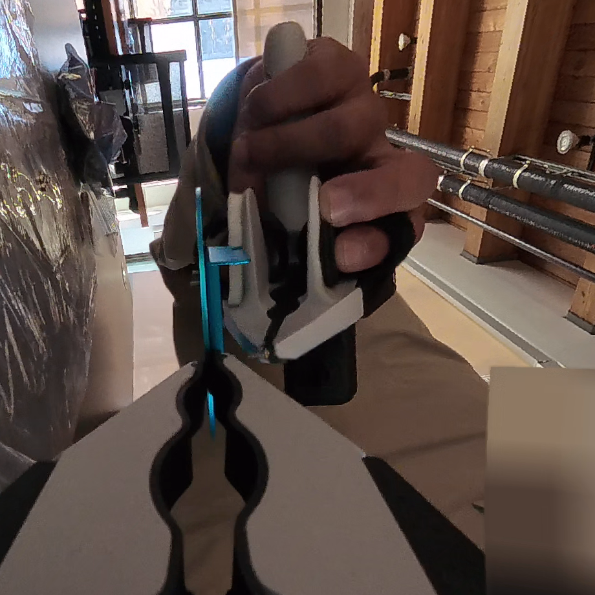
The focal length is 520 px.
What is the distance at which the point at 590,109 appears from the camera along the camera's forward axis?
3.772 meters

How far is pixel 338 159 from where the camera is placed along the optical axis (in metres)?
0.244

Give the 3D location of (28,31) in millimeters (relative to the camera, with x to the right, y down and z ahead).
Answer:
(-150, -141, 303)

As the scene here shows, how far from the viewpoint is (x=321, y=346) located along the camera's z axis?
1.072 ft

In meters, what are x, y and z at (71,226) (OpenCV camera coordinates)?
(-0.142, -0.041, 0.321)

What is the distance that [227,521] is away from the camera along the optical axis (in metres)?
0.348

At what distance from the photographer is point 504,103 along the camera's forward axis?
4050 mm

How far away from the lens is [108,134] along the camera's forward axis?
1.262 feet

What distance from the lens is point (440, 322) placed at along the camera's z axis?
3.617m

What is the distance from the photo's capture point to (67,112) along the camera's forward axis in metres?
0.366
